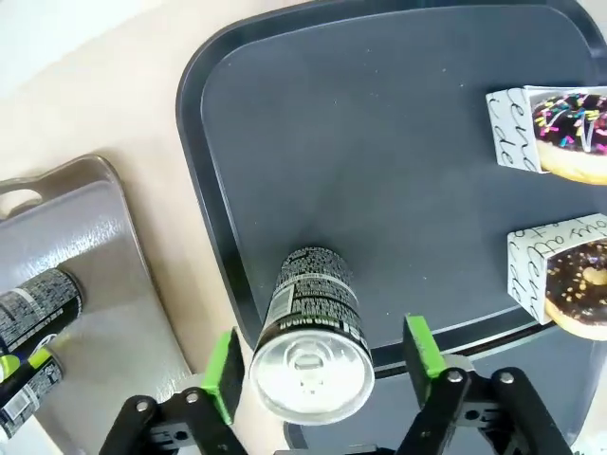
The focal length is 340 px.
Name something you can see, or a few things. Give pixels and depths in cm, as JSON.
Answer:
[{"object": "Pepsi can", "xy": [308, 341], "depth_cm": 12.5}]

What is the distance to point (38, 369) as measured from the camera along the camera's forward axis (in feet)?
0.828

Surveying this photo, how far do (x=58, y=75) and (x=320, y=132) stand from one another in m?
0.221

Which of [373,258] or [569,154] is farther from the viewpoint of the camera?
[373,258]

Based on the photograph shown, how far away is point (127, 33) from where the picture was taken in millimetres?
201

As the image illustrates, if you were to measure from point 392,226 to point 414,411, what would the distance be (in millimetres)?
180

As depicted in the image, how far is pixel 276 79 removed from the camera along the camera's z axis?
0.675 feet

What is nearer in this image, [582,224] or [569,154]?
[569,154]

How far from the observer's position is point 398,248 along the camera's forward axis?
23.3cm

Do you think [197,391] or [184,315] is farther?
[184,315]

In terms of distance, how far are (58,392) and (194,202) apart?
31.1 cm

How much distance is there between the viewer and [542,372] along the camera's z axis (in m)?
0.261

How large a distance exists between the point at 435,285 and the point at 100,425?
0.393 meters

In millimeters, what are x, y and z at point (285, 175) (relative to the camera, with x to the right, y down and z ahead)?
(-12, -37, 223)

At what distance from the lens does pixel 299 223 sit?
0.760ft

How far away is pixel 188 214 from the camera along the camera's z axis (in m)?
0.236

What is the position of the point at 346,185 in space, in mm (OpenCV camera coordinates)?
(28, -31, 223)

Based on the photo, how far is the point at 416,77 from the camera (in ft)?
0.656
